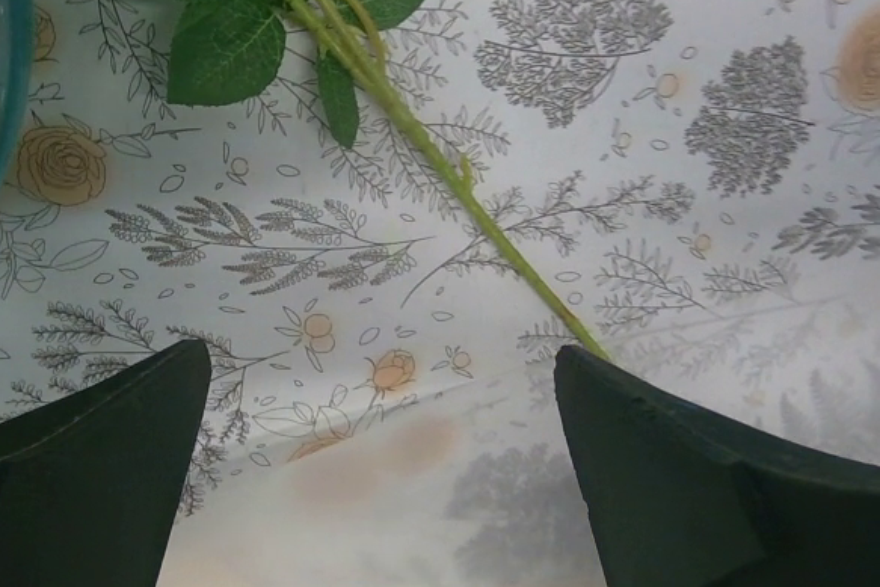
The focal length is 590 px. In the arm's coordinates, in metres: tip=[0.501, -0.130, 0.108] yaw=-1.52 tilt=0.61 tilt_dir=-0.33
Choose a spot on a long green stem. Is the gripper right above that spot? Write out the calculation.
Long green stem: pixel (331, 30)
Going straight down, the gripper lands at: (328, 266)
Offset right in the image ≈ 0.002 m
Offset up in the image ≈ 0.081 m
Image right, in the arm's axes = (cos(yaw), sin(yaw)) = (cos(-1.52), sin(-1.52)) = (0.051, -0.999)
Image up, in the arm's axes = (-sin(yaw), cos(yaw)) = (0.999, 0.051)
Move = offset right × image right + offset up × image up = 0.002 × (0.051, -0.999) + 0.081 × (0.999, 0.051) = (0.081, 0.002) m
Target = tip + move = (0.501, -0.130) + (0.081, 0.002) = (0.582, -0.128) m
Distance to move = √(0.081² + 0.002²) = 0.081 m
Lined up (within 0.02 m)? 0.081 ≥ 0.02, so no
